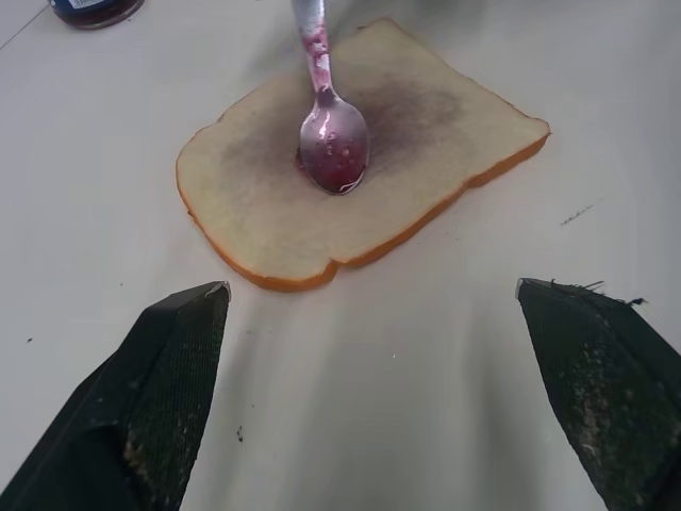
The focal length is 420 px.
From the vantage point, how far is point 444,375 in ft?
0.433

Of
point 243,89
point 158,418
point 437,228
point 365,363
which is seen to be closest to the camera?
point 158,418

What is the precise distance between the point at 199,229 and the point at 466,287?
107 mm

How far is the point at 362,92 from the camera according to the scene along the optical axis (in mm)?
186

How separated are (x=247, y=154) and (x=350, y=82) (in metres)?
0.059

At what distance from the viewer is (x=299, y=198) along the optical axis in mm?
161

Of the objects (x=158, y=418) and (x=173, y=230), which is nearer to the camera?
(x=158, y=418)

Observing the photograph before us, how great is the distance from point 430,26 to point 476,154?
9.9 cm

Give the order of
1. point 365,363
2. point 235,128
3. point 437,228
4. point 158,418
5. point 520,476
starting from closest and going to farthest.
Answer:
point 158,418, point 520,476, point 365,363, point 437,228, point 235,128

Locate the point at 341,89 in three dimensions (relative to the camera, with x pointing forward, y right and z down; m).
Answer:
(0.189, 0.001, -0.076)

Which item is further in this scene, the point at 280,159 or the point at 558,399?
the point at 280,159

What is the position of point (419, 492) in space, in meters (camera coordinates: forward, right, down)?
(0.117, 0.022, 0.065)

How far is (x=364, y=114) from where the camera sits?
0.178m

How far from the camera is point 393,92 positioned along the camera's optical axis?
18.4cm

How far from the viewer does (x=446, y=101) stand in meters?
0.177

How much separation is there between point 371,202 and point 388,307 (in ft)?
0.129

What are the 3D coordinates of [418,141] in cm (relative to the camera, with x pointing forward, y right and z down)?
(16.8, 3.2, -4.7)

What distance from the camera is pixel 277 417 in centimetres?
13.2

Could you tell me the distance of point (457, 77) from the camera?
0.185 metres

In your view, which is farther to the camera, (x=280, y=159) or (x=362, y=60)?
(x=362, y=60)

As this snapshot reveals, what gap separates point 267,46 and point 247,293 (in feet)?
0.484

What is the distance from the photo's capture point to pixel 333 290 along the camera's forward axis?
15.1 centimetres
